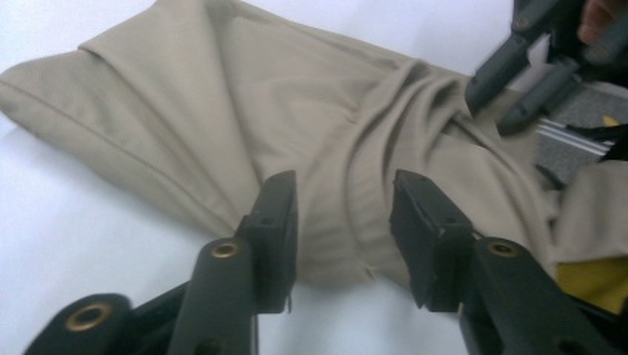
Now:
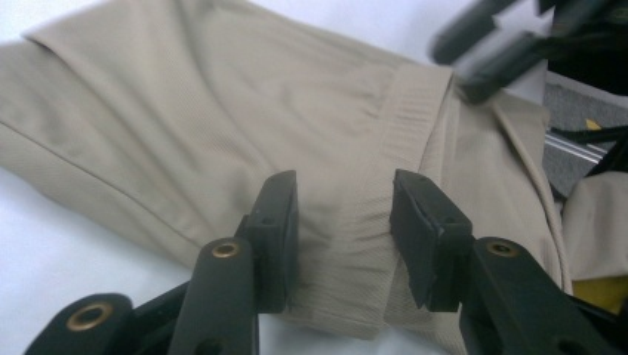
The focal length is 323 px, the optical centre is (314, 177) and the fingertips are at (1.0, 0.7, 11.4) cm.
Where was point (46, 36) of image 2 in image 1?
[97, 46]
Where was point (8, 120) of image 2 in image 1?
[73, 115]
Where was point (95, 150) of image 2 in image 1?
[139, 139]
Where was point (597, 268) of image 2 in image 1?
[595, 249]
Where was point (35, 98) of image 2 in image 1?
[91, 97]
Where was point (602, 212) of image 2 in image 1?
[599, 198]
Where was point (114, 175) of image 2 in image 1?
[156, 161]
